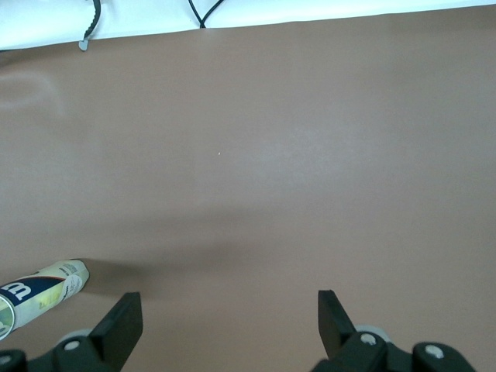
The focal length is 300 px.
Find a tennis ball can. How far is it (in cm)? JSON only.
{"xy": [39, 292], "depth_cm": 49.7}
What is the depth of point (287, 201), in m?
0.630
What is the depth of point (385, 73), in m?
0.617
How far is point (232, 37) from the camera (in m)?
0.625
